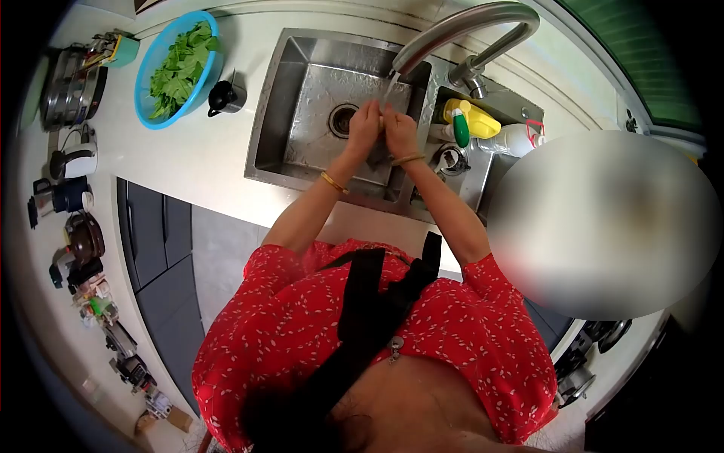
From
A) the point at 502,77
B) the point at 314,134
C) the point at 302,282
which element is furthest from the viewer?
the point at 314,134

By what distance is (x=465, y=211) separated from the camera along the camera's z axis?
0.332 meters

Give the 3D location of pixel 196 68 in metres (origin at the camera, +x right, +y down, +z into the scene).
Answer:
(-0.405, -0.356, 0.383)

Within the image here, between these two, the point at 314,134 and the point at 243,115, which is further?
the point at 314,134

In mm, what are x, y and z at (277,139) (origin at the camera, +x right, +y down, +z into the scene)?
(-270, -238, 697)

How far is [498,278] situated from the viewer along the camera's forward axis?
24.9 cm

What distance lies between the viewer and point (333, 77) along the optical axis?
0.648 metres

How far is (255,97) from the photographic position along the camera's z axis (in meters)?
0.483

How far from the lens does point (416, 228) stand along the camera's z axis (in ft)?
1.815

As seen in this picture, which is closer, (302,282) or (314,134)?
(302,282)

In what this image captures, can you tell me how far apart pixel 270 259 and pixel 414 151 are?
0.926 feet

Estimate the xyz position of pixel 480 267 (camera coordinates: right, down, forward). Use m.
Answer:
(0.162, 0.073, 0.278)

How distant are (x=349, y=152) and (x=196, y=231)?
62.32 inches

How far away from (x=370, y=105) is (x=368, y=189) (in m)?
0.365

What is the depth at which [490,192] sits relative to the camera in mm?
747

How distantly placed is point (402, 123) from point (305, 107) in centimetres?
43.7

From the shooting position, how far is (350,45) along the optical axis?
2.003 ft

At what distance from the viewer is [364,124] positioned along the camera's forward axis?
0.364m

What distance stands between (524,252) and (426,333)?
2.209 ft

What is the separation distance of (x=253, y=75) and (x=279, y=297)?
540 mm

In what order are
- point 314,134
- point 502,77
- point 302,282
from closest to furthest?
1. point 302,282
2. point 502,77
3. point 314,134

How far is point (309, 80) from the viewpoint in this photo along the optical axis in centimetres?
65.4
